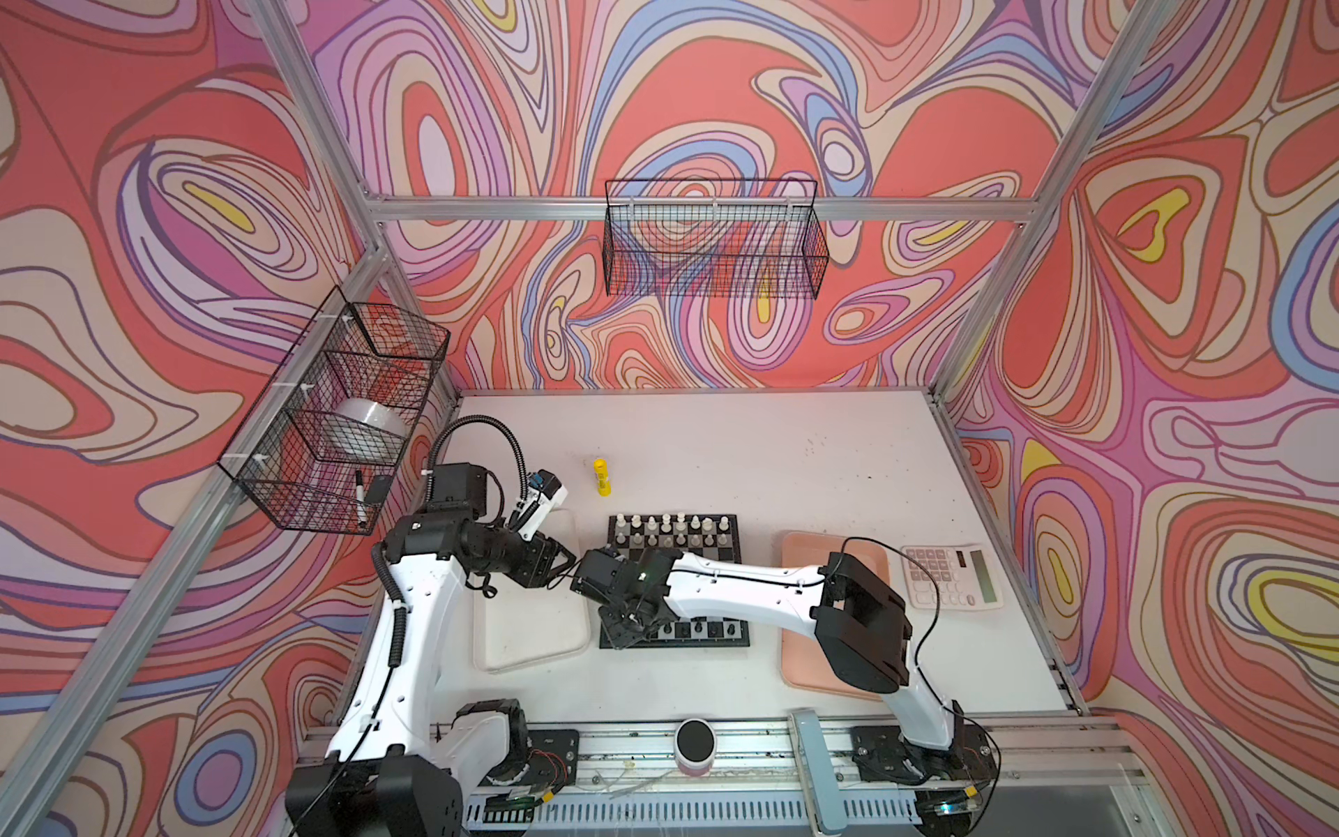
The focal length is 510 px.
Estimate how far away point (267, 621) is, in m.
0.708
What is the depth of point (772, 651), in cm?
85.4
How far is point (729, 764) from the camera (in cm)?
75.1
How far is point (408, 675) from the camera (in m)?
0.427
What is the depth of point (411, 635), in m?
0.455
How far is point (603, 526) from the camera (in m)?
0.995
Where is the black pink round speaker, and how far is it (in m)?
(694, 741), 0.718 m
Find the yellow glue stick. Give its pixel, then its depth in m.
(600, 465), 0.989 m
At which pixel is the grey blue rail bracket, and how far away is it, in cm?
(815, 773), 69.0 cm
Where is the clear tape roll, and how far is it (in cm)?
(383, 416), 74.6 cm
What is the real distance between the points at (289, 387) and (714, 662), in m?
0.757
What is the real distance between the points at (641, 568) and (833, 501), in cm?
56.5
